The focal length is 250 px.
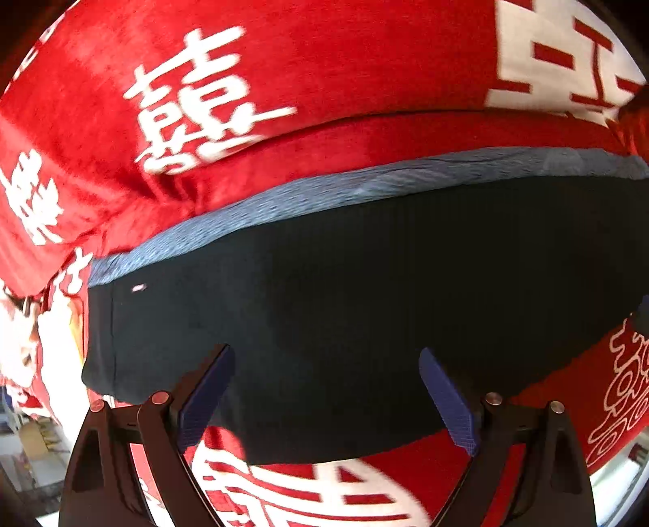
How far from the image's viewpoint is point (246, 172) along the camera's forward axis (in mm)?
253

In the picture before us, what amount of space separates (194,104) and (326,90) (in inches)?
4.70

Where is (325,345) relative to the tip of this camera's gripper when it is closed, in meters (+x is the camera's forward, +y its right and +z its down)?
(0.052, 0.000, 0.017)

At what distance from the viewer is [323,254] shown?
19.1 centimetres

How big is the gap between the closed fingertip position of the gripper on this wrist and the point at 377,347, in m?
0.06

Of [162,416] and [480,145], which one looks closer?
[162,416]

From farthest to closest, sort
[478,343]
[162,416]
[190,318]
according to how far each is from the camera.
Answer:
1. [190,318]
2. [478,343]
3. [162,416]

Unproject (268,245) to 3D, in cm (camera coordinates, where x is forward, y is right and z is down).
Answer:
(19.9, -4.6, -2.5)

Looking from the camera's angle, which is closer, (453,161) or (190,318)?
(453,161)

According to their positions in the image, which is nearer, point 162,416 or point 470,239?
point 162,416

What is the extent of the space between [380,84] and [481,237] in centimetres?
14.8

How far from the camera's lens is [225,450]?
0.616 ft

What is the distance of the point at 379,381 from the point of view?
164 mm

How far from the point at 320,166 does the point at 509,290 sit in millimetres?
197

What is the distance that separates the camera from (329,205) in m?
0.19

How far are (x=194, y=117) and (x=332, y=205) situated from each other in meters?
0.16

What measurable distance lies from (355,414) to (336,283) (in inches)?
3.93

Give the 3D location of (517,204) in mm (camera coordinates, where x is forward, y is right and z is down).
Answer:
(157, 160, -60)

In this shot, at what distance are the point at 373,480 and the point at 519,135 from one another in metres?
0.36

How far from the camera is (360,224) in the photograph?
0.609 feet

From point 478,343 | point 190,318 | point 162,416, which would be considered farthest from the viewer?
point 190,318

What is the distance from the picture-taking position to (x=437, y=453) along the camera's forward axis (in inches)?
5.61

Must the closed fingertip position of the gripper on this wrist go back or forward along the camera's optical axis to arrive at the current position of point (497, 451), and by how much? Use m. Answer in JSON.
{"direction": "back", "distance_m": 0.087}

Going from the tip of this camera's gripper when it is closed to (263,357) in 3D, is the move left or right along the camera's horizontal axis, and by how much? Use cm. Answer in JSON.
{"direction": "left", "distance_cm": 5.0}

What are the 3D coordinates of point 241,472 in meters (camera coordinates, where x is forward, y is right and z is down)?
(0.179, -0.082, 0.192)

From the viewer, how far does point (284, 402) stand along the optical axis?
179mm

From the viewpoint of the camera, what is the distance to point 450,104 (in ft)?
0.57
